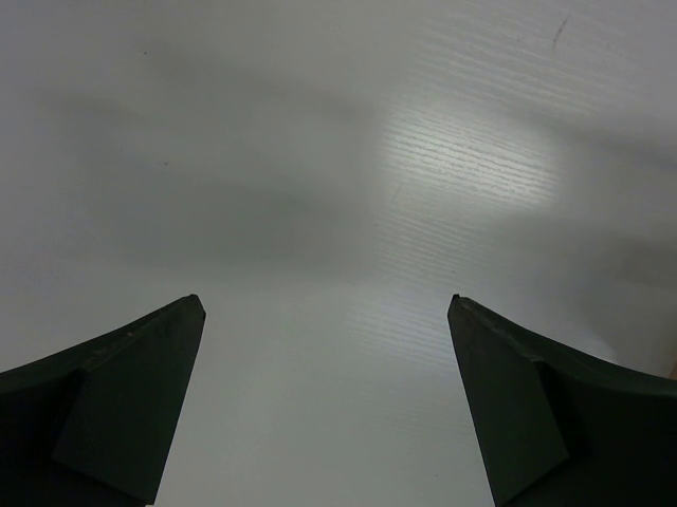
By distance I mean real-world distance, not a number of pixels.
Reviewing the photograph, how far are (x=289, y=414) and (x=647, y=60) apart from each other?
0.291 m

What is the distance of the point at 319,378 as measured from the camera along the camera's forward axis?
27.1 centimetres

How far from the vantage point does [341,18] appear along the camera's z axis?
0.197 meters

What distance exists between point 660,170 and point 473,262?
114 mm

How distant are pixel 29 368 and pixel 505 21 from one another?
0.753ft

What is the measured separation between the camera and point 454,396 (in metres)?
0.280

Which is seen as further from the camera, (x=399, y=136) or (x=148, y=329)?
(x=399, y=136)

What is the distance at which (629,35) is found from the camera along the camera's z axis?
0.669 feet

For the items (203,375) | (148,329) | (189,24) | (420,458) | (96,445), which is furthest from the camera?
(420,458)

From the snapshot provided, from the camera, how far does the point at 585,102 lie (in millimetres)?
215

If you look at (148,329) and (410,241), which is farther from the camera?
(410,241)

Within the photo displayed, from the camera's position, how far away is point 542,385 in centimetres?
8.2

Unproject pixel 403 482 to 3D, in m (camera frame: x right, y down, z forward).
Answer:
(0.045, 0.169, 0.305)

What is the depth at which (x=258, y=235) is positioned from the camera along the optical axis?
9.24 inches

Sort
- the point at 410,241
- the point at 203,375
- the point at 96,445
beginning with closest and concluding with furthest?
the point at 96,445 < the point at 410,241 < the point at 203,375

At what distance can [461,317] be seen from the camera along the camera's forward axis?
13.7 cm

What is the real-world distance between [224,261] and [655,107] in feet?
0.814

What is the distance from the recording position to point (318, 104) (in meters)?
0.211

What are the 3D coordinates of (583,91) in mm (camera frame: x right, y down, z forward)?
(125, -84, 212)

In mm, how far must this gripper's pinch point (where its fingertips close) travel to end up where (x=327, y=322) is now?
110

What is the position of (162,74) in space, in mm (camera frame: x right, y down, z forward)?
(-89, -89, 204)

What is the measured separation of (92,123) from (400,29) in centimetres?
16.2

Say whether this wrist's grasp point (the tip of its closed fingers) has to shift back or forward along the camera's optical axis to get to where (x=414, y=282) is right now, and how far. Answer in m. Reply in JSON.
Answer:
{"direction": "forward", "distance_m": 0.099}

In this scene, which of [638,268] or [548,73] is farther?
[638,268]

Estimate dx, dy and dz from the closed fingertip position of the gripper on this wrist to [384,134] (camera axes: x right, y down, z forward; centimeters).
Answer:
(2.9, -8.1, 6.8)

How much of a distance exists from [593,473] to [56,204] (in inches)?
10.27

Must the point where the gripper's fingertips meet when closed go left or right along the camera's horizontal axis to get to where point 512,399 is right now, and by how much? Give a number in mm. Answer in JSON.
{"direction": "right", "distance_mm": 47}
